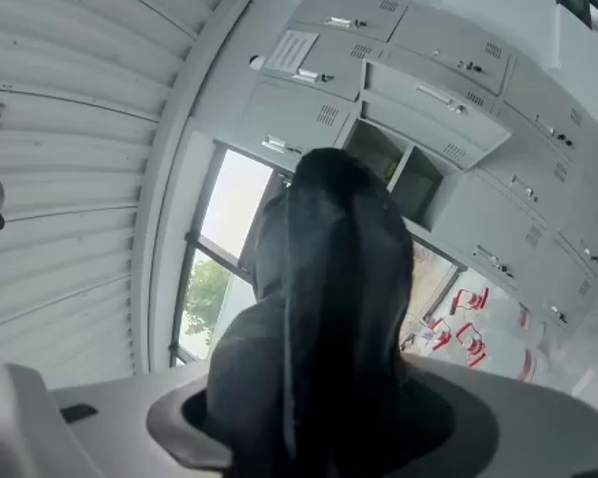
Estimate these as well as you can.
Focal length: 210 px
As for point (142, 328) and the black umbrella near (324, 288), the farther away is point (142, 328).
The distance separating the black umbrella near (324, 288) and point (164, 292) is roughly 2409 millimetres.
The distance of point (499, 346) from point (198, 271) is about 2368 millimetres.
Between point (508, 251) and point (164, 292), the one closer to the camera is point (508, 251).
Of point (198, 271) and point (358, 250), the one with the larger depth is point (198, 271).
